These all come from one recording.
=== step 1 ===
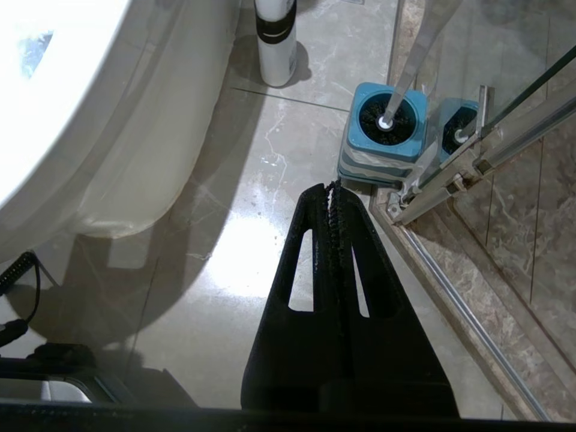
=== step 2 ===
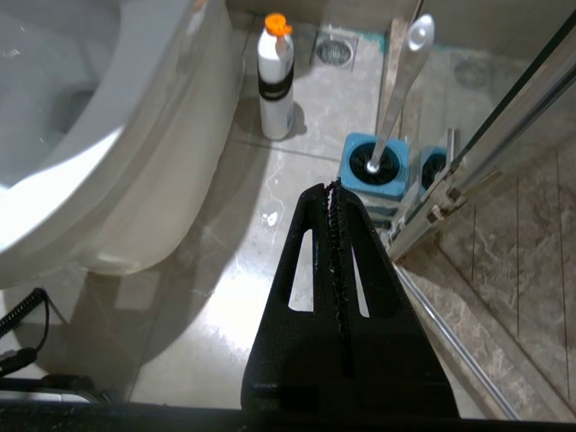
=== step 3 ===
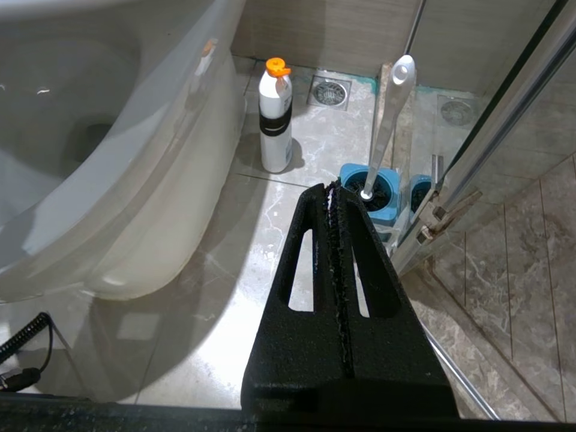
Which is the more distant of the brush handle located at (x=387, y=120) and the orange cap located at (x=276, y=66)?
the orange cap

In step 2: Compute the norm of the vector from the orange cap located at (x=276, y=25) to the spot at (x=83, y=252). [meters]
0.396 m

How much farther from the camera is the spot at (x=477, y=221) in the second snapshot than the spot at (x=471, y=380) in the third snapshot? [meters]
0.104 m

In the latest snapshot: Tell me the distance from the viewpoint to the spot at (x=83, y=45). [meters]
0.551 m

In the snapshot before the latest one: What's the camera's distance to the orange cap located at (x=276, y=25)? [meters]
0.548 m

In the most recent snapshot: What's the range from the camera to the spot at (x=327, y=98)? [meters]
0.937 m

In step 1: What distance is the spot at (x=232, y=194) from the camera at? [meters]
0.663 m

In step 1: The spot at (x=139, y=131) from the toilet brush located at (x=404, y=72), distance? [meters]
0.298 m

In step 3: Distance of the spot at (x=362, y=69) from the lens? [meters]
0.952 m

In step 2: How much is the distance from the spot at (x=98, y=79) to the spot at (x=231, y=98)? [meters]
0.261 m

